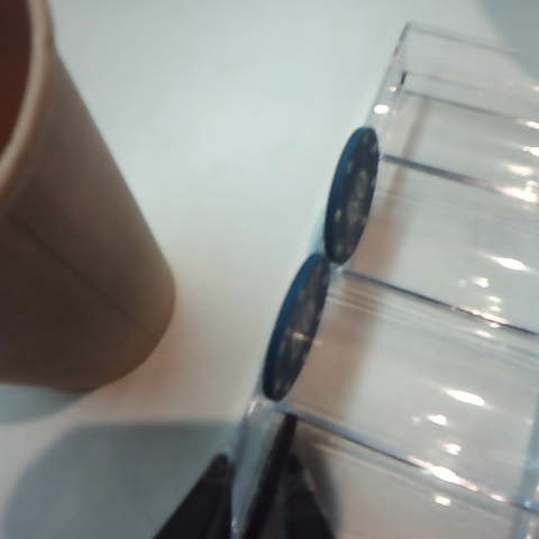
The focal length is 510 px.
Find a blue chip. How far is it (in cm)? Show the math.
Position in the image: (355, 176)
Edge pixels: (336, 261), (367, 127)
Apparent size = √((367 − 336)² + (261 − 127)²) = 138 px
Real size ≈ 3.6 cm
Distance = focal length × real size ÷ apparent size = 510 × 3.6 ÷ 138 = 13.3 cm
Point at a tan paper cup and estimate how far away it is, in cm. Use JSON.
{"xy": [55, 289], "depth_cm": 8.7}
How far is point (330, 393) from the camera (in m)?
0.14
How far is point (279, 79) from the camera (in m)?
0.19
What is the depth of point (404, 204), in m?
0.16
